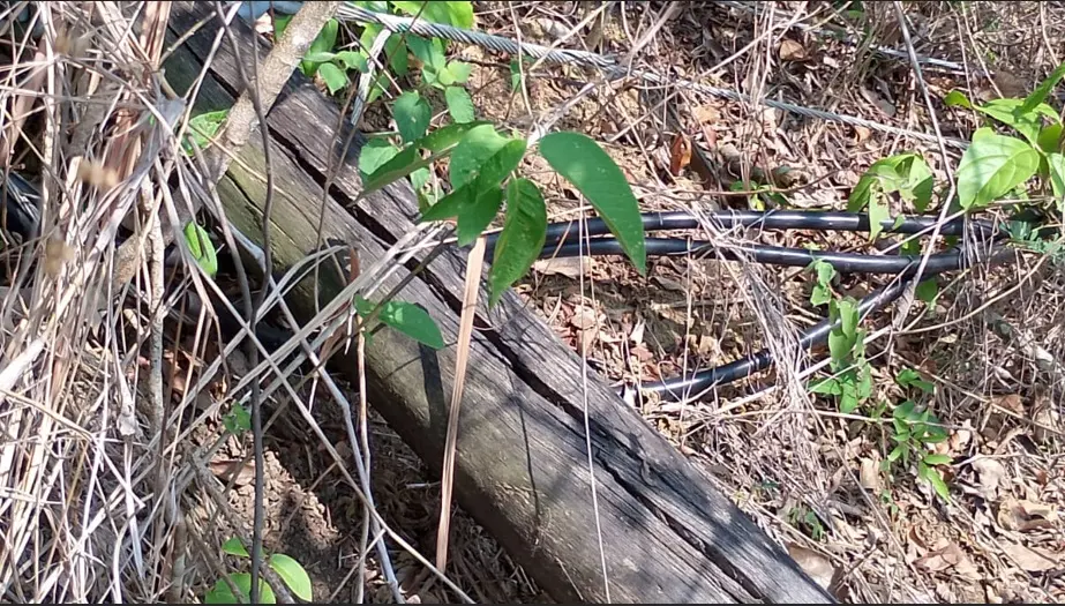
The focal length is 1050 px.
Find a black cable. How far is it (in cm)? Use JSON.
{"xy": [778, 224], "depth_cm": 157.4}
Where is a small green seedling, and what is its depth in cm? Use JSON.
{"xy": [265, 590], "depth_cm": 111.7}
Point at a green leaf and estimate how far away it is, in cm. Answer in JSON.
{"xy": [600, 188], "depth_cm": 87.4}
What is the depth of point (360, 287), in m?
1.183
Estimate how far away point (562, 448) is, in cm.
119.8
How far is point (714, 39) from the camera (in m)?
1.942
